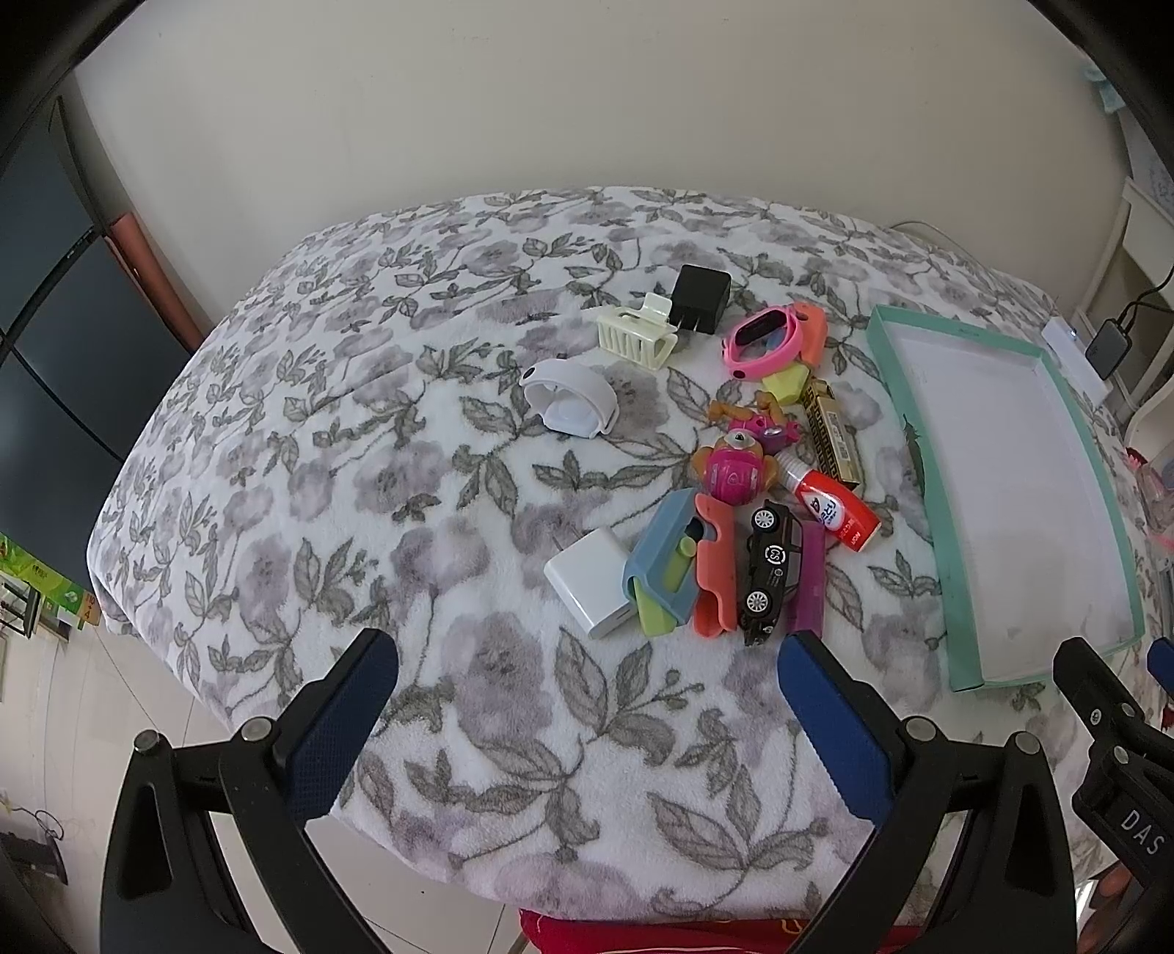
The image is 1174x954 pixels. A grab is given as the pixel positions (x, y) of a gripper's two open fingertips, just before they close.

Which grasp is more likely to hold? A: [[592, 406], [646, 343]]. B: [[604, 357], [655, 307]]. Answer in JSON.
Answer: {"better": "B", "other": "blocked"}

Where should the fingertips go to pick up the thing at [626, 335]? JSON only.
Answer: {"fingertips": [[590, 325], [690, 357]]}

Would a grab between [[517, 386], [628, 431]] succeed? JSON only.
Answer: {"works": true}

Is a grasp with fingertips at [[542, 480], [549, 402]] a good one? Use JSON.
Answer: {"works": false, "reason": "finger_hits_object"}

